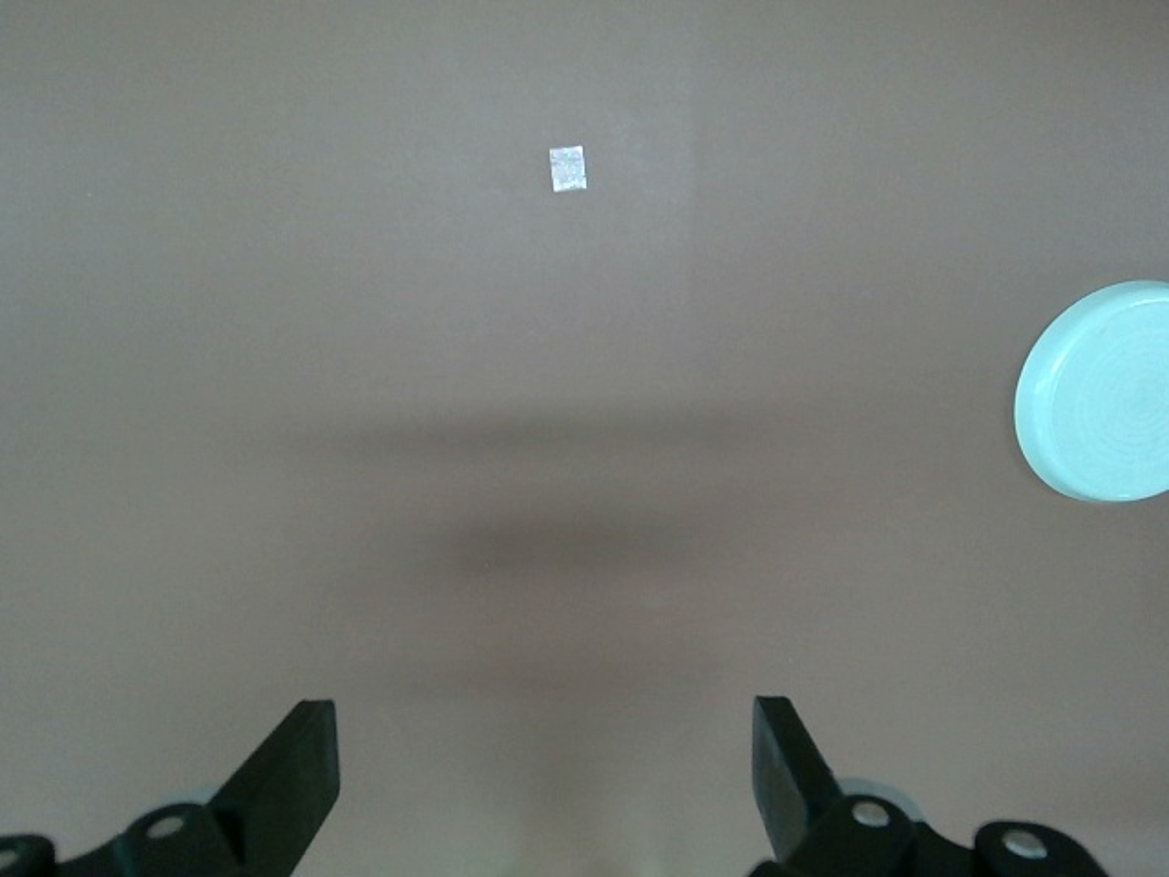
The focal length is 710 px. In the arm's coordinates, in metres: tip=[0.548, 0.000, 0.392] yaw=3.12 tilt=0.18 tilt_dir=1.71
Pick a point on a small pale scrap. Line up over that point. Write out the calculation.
Small pale scrap: at (567, 159)
Spot straight below the gripper: (561, 393)
Error right in the image ≈ 0.008 m
Error up in the image ≈ 0.170 m
Image right, in the arm's axes = (cos(yaw), sin(yaw)) = (cos(3.12), sin(3.12)) = (-1.000, 0.022)
Image up, in the arm's axes = (-sin(yaw), cos(yaw)) = (-0.022, -1.000)
Move = error right × image right + error up × image up = 0.008 × (-1.000, 0.022) + 0.170 × (-0.022, -1.000) = (-0.012, -0.170) m
New position = tip + move = (0.548, 0.000) + (-0.012, -0.170) = (0.536, -0.170) m
Distance to move = √((-0.012)² + (-0.170)²) = 0.170 m
Lined up before moving (within 0.02 m)? 0.170 ≥ 0.02, so no
